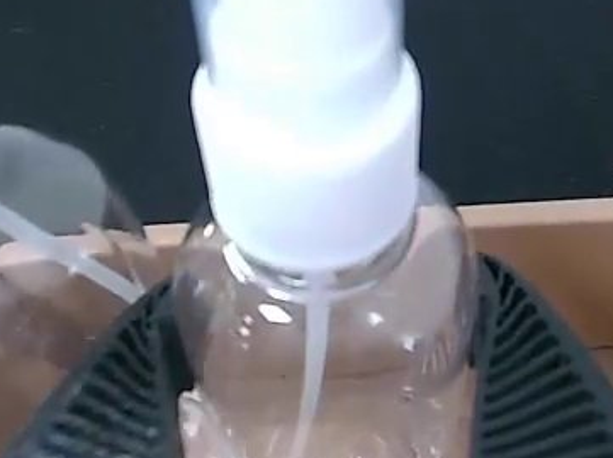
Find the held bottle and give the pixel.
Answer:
(321,353)

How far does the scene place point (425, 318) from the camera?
105 millimetres

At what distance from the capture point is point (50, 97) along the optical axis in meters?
0.262

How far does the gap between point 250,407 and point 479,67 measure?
16.7 centimetres

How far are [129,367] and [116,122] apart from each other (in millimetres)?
156

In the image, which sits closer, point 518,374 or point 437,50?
point 518,374

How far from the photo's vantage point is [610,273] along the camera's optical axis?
163mm

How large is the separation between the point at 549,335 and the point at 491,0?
19.1cm

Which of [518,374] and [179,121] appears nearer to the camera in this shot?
[518,374]

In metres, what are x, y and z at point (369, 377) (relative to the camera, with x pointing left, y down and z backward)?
(-0.009, 0.021, -0.109)

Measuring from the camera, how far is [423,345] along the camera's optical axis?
0.351 feet

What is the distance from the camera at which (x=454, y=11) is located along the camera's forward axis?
265 millimetres

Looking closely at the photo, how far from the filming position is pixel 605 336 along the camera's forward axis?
181mm

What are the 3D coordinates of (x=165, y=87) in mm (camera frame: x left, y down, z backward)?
(46, -47, -257)

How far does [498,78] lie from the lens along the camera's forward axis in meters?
0.244

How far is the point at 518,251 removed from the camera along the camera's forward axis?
16.0 cm

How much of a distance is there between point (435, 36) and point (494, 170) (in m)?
0.063
